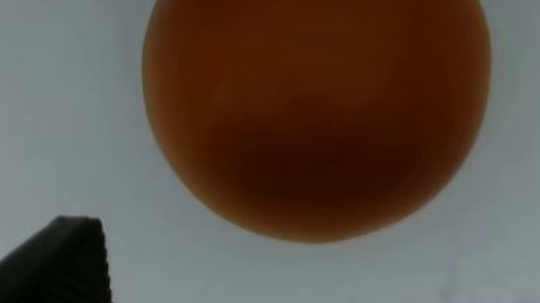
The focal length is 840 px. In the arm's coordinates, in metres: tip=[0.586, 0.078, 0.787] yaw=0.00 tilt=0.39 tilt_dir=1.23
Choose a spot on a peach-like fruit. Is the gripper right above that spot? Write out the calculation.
Peach-like fruit: pixel (317, 68)
Where the gripper would land: (344, 165)
Gap right in the picture ≈ -0.009 m
Gap up in the picture ≈ 0.024 m
Picture right, in the arm's axes = (cos(yaw), sin(yaw)) = (cos(0.00), sin(0.00)) = (1.000, 0.000)
Picture up, in the arm's axes = (-sin(yaw), cos(yaw)) = (0.000, 1.000)
Move = gap right · picture right + gap up · picture up = -0.009 · (1.000, 0.000) + 0.024 · (0.000, 1.000) = (-0.009, 0.024) m
Goal = tip + move = (0.586, 0.078) + (-0.009, 0.024) = (0.577, 0.102) m
Length of the move = √((-0.009)² + 0.024²) = 0.026 m
Lined up (within 0.02 m)? 0.026 ≥ 0.02, so no
